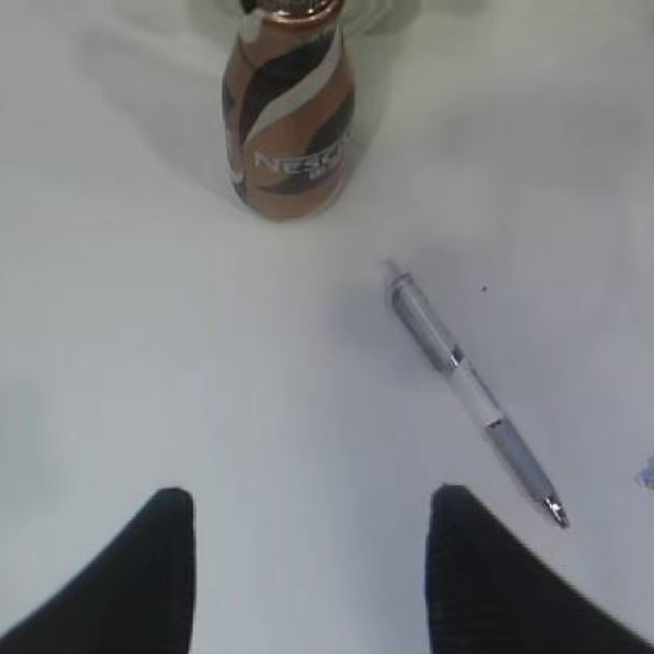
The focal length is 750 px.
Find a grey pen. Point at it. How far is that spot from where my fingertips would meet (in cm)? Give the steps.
Where the fingertips would meet: pixel (312, 541), depth ≈ 12.0 cm
Grey pen: pixel (411, 305), depth ≈ 36.4 cm
Ahead = object depth - fingertip depth = 36.4 - 12.0 = 24.4 cm
Right of the fingertips ≈ 5.2 cm
Down from the fingertips ≈ -5.0 cm
Total distance = √(ahead² + right² + down²) = √(24.4² + 5.2² + (-5.0)²) = 25.4 cm
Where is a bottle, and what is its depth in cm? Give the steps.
Position in the image: (288, 85)
Edges: (224, 110), (353, 110)
Span in the image = 353 - 224 = 129 px
Physical span ≈ 5.3 cm
Distance from the camera = focal length × physical span / span in the image = 750 × 5.3 / 129 = 30.8 cm
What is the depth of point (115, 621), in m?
0.080
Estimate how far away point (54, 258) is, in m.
0.373
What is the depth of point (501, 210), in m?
0.389
